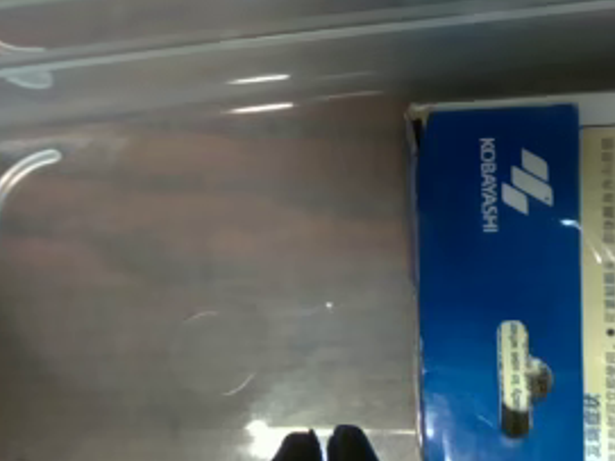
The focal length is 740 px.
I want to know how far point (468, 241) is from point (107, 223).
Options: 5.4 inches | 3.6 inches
3.6 inches
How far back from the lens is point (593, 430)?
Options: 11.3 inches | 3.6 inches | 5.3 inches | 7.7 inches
5.3 inches
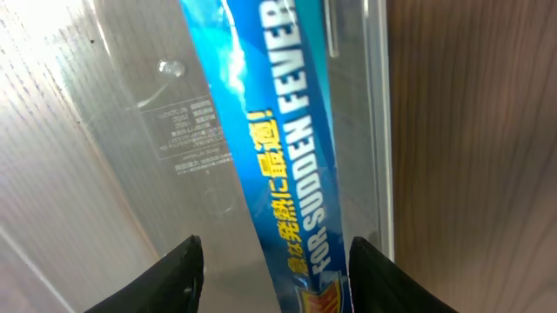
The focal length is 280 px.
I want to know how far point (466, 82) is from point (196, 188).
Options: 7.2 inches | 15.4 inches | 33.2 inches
7.2 inches
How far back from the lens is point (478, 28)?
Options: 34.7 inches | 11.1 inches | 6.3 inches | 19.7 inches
6.3 inches
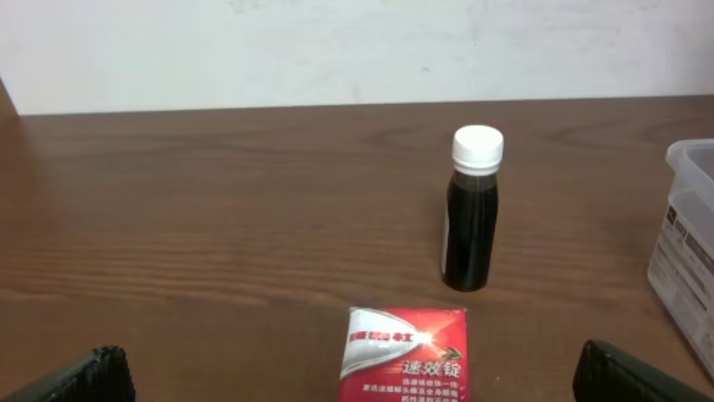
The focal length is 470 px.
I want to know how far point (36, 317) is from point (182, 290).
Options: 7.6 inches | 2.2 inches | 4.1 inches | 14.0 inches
4.1 inches
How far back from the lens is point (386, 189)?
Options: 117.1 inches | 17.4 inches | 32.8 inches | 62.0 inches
17.4 inches
